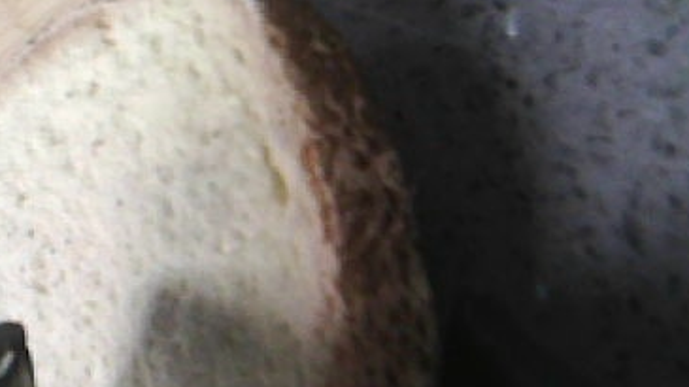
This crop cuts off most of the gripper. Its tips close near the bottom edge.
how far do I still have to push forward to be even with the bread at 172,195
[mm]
The bread at 172,195 is 21 mm ahead.

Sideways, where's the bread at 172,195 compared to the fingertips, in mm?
Maybe 11 mm to the left.

